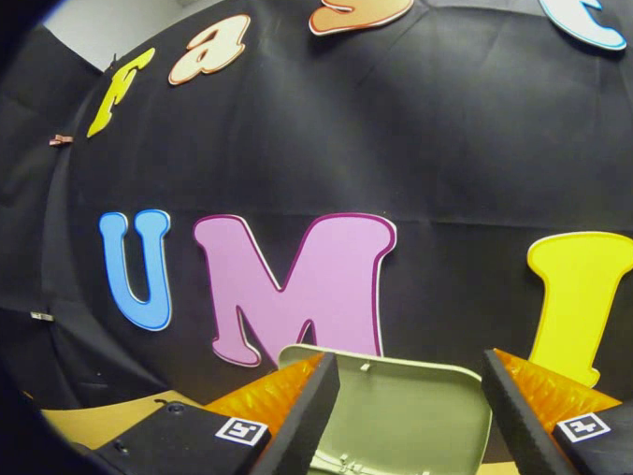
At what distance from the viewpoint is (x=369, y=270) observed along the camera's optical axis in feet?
1.238

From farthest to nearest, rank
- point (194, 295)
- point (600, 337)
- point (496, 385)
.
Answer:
1. point (194, 295)
2. point (600, 337)
3. point (496, 385)

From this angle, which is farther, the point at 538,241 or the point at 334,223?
the point at 334,223

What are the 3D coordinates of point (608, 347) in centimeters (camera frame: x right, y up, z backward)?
(37.5, -18.5, -23.3)

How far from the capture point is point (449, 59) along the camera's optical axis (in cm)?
32.5

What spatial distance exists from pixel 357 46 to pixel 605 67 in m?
0.399

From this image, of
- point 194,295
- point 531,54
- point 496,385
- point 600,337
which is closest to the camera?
point 496,385

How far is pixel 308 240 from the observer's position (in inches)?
16.33

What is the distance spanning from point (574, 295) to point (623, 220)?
0.429ft

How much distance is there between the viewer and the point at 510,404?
7.8cm

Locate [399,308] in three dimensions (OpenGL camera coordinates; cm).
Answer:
(10.2, -10.3, -36.2)

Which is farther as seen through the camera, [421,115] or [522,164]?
[421,115]

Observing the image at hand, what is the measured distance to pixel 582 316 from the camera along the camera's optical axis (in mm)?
250

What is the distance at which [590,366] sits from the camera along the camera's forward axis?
0.802ft

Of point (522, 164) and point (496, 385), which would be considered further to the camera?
point (522, 164)

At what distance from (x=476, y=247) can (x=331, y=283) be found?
0.646 ft

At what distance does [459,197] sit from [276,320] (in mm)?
332

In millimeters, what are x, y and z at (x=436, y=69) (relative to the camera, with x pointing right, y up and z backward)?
(149, 270, -334)

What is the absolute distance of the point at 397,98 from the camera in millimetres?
360

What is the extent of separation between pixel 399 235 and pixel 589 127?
309 mm

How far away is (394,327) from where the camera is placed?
367mm

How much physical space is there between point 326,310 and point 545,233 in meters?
0.309

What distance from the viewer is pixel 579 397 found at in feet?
0.199
